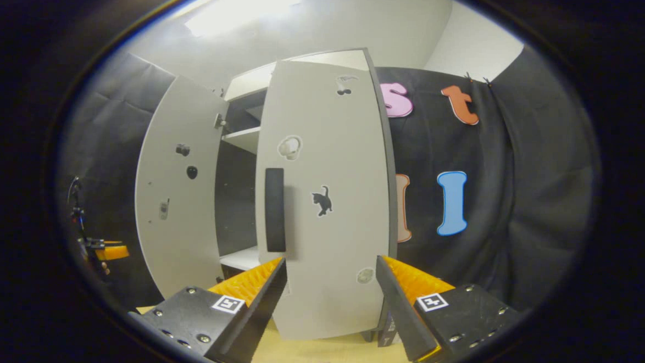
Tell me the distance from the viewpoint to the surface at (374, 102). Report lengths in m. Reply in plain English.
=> The surface at (374, 102) sits 0.350m from the camera.
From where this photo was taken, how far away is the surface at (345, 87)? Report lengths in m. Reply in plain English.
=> The estimated depth of the surface at (345, 87) from the camera is 0.336m.
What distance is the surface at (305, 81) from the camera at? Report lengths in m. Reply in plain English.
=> The surface at (305, 81) sits 0.312m from the camera.
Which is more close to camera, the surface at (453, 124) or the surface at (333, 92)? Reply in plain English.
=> Checking the surface at (453, 124) against the surface at (333, 92), the one with less depth is the surface at (333, 92).
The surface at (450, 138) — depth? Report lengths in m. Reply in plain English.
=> From where the picture was taken, the surface at (450, 138) is about 0.626m away.
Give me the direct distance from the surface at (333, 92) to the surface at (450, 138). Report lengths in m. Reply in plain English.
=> A string stretched from the surface at (333, 92) to the surface at (450, 138) would measure 0.638m.
